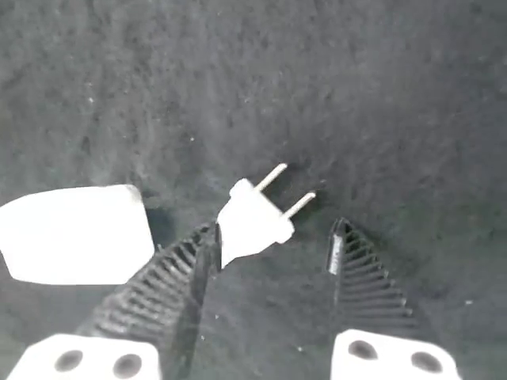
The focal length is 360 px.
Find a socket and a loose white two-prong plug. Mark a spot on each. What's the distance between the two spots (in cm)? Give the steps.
Socket: pixel (75, 233), depth: about 13.0 cm
Loose white two-prong plug: pixel (257, 218), depth: about 11.9 cm
Offset across the image: about 6.5 cm
Depth offset = 13.0 - 11.9 = 1.1 cm
Total distance = sqrt(offset across the image^2 + depth offset^2) = sqrt(6.5^2 + 1.1^2) = 6.6 cm
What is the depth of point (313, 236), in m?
0.125
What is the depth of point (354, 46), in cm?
10.8
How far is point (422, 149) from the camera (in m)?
0.112
